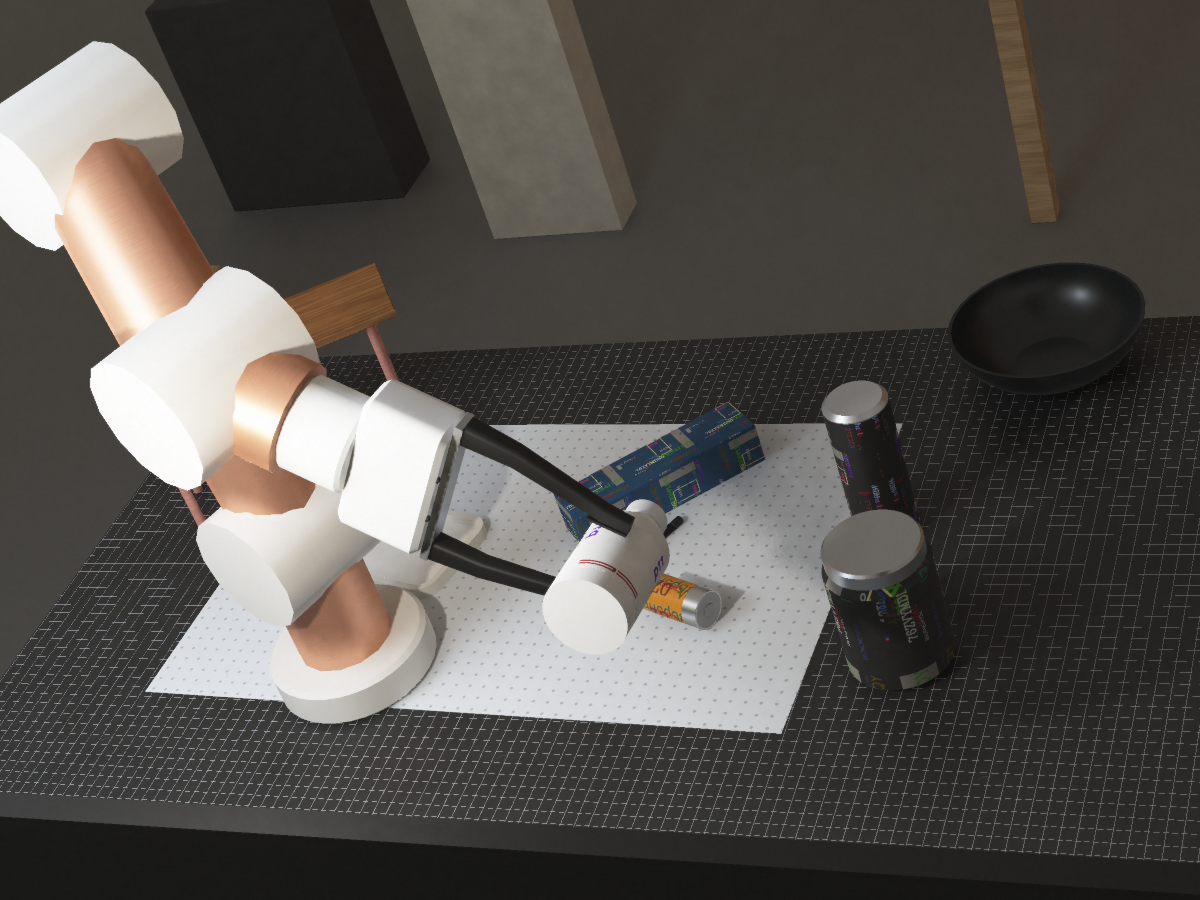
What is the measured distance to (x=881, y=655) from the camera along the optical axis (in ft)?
5.026

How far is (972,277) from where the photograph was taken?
133.21 inches

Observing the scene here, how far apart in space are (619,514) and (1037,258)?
216.2cm

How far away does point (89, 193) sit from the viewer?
1440 mm

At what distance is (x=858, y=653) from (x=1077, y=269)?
0.487 meters

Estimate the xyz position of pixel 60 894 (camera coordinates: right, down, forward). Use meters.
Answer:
(-0.360, 0.296, 1.397)

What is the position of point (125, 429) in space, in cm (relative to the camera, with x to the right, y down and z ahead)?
(-32.1, -1.4, 141.8)

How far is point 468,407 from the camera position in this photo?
2.030 m

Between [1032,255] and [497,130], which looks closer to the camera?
[1032,255]

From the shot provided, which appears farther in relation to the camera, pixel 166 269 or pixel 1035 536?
pixel 1035 536

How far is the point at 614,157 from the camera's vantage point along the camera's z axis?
3.795 metres

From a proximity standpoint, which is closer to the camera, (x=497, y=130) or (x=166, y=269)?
(x=166, y=269)

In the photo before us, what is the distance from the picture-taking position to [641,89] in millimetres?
4256

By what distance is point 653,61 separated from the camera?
4.342 m

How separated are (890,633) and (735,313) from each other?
2.015m

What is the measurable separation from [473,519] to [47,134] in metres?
0.570

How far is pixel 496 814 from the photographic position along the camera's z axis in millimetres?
1576
